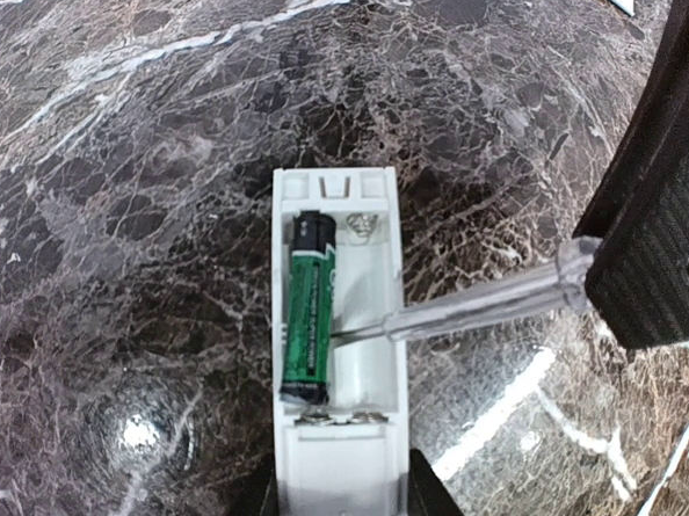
the surface at (474,280) distance from the surface at (517,109):
69 millimetres
d(the surface at (167,261), the surface at (79,511)):
84 millimetres
3D dist the surface at (62,255) to the surface at (412,45):
141 millimetres
the surface at (517,109) depth:
131 millimetres
